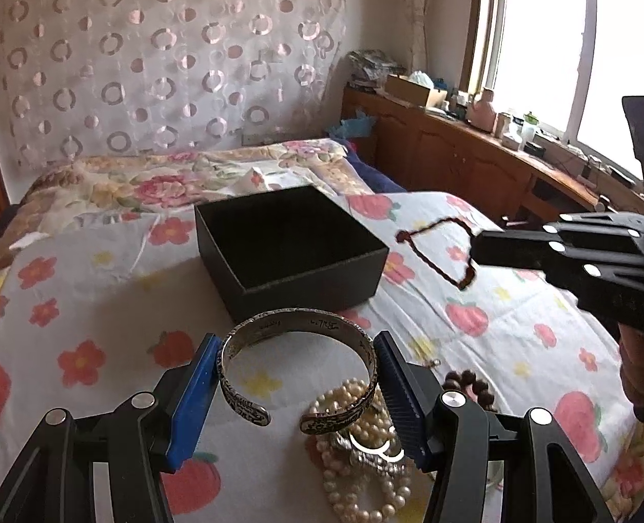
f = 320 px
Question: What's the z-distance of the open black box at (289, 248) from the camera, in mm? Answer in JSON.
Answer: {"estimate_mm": 329}

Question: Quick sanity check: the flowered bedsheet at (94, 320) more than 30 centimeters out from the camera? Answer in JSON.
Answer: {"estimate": false}

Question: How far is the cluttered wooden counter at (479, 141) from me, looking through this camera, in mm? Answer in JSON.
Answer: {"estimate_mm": 1302}

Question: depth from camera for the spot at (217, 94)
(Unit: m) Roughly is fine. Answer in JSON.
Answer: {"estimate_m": 1.72}

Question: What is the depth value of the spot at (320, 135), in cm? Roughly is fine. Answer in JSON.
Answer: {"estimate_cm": 218}

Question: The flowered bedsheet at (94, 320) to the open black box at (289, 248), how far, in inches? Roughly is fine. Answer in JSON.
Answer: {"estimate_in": 8}

